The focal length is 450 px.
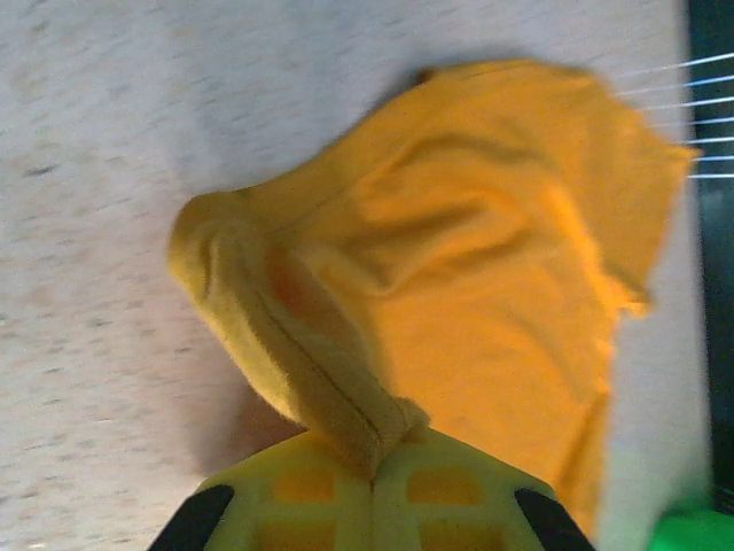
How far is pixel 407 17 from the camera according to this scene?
0.742ft

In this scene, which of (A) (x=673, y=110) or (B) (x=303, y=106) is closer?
(B) (x=303, y=106)

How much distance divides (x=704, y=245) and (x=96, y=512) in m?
0.568

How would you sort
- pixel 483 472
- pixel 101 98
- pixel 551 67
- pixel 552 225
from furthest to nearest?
pixel 552 225
pixel 551 67
pixel 101 98
pixel 483 472

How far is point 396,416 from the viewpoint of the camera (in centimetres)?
8.4

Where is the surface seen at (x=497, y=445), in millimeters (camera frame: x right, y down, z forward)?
(98, 128, 334)

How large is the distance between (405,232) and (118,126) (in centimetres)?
14.3

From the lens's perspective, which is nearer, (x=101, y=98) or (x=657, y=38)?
(x=101, y=98)

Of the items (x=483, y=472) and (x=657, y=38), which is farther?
(x=657, y=38)

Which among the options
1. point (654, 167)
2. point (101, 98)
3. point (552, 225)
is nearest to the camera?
point (101, 98)

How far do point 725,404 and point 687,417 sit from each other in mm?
61

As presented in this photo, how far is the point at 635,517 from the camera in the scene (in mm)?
516

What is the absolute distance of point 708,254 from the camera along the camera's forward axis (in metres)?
0.474

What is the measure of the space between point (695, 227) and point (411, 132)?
39.9cm

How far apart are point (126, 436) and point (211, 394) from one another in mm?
37

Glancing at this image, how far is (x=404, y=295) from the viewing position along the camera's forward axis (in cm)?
25.3

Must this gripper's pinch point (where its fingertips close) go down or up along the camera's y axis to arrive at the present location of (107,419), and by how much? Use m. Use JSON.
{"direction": "down", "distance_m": 0.025}

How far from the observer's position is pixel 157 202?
177mm

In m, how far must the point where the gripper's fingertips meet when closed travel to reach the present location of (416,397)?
0.190

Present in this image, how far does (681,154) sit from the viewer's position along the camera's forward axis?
0.413 m

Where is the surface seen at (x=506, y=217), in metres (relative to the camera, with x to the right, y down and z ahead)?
(0.091, -0.037, 0.290)

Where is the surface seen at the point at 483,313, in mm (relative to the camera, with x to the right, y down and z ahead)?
(77, 26, 295)

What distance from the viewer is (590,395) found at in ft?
1.312

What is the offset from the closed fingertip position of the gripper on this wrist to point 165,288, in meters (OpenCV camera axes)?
(-0.085, -0.029, 0.091)

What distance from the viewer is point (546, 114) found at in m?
0.294

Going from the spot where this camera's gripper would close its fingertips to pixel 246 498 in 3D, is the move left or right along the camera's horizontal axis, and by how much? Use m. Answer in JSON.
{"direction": "left", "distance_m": 0.018}

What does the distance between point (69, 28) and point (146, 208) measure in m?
0.065
